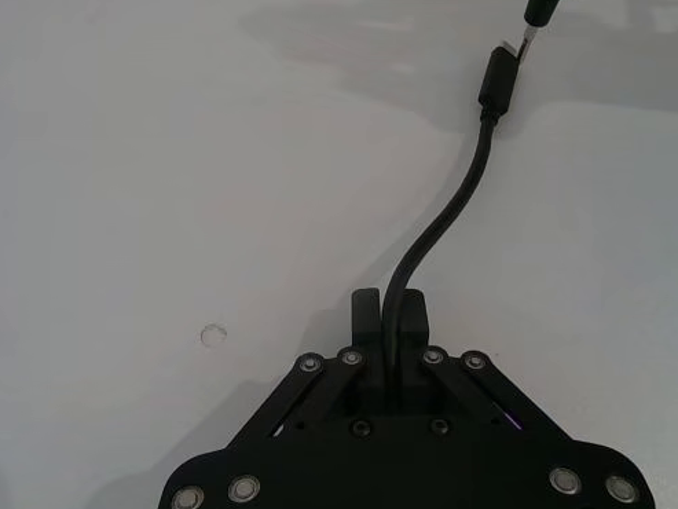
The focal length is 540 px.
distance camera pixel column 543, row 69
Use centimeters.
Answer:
24.2
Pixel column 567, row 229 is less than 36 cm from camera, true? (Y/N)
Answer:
Y.
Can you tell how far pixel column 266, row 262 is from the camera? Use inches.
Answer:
8.1
